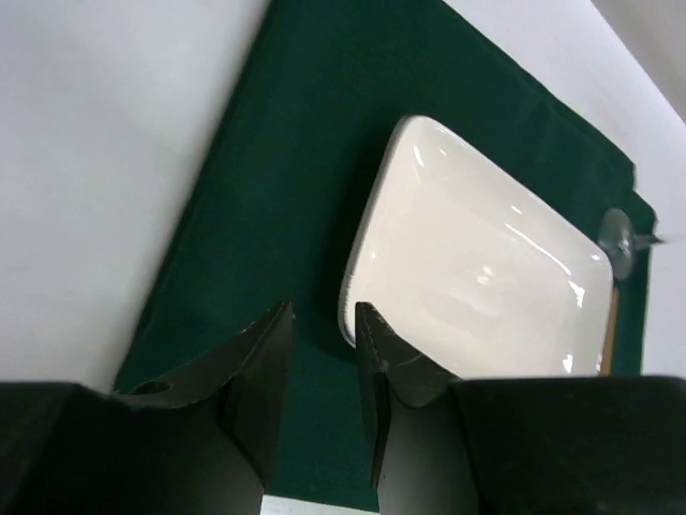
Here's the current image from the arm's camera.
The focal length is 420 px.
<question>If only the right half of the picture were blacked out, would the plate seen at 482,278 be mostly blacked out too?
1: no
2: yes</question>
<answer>2: yes</answer>
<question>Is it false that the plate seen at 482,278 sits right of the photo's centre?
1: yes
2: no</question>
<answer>2: no</answer>
